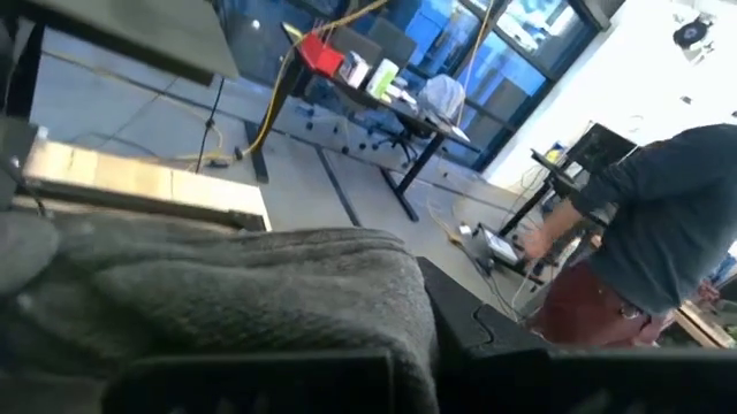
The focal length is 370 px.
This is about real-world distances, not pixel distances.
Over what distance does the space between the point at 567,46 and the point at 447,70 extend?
170.9cm

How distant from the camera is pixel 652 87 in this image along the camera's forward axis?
13.623 feet

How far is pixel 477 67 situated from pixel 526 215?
1831 mm

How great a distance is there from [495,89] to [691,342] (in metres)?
3.349

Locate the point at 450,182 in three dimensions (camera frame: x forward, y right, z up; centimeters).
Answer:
(443.3, 89.8, 30.7)

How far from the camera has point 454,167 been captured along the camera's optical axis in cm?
500.2

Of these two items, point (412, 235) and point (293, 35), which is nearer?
point (293, 35)

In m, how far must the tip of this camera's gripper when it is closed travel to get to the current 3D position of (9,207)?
0.529

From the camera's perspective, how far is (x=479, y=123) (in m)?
4.939

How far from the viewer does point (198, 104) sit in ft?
8.858

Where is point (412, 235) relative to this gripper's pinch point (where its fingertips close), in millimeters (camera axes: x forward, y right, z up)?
(2825, 287, -192)

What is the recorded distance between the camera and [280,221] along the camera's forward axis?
2185 mm

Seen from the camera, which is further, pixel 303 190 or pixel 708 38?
pixel 708 38

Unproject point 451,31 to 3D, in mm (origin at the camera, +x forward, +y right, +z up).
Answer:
(3875, 802, 1837)

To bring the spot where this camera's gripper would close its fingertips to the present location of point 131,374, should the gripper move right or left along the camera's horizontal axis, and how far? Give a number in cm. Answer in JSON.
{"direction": "left", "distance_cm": 3.4}

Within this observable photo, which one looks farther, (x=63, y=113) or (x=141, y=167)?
(x=63, y=113)

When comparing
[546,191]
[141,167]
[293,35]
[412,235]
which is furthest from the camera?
[546,191]

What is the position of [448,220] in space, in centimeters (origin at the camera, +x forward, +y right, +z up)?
(358.0, 70.3, -11.4)

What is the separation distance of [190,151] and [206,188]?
1803 millimetres

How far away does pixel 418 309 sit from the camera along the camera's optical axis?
7.3 cm

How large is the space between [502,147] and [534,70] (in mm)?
1063

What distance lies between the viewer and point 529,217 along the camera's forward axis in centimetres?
383.4

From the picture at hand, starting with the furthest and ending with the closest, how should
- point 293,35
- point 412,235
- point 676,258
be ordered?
point 412,235 → point 293,35 → point 676,258

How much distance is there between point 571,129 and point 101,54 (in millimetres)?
4819

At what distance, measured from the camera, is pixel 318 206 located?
2.524 meters

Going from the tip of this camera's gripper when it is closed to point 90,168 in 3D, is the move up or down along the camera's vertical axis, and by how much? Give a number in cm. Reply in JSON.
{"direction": "up", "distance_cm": 7.7}

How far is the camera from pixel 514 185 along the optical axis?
5116mm
